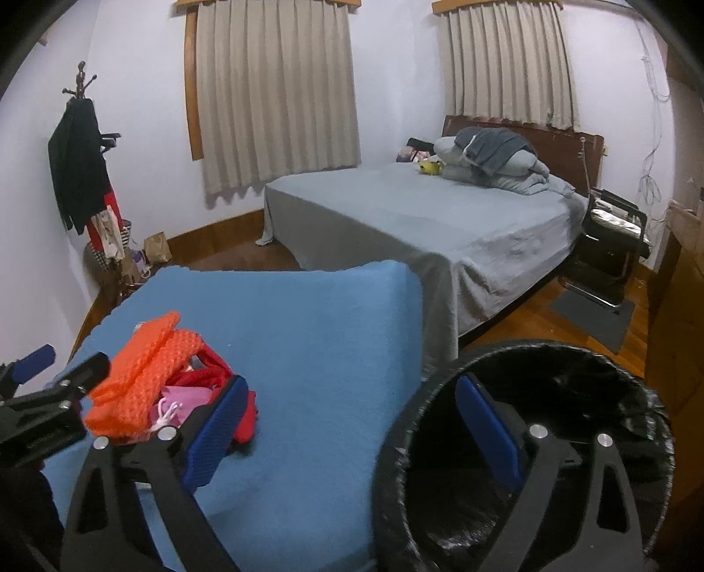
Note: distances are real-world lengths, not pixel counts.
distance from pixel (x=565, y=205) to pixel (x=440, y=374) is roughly 1.69 m
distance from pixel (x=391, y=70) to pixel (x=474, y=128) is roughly 1.86 m
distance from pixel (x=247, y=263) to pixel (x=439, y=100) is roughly 2.77 m
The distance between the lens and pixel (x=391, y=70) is 2.29 m.
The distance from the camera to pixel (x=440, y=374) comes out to 0.26 m.
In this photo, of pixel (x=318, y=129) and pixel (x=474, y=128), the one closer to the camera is pixel (x=474, y=128).
